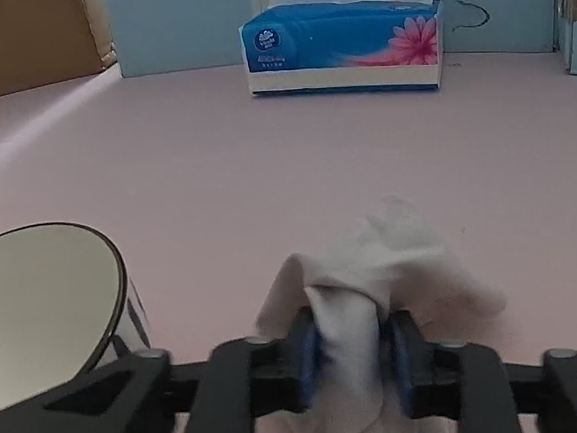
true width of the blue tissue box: 7 centimeters
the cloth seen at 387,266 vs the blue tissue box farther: the blue tissue box
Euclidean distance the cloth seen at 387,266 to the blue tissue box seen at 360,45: 26 centimeters
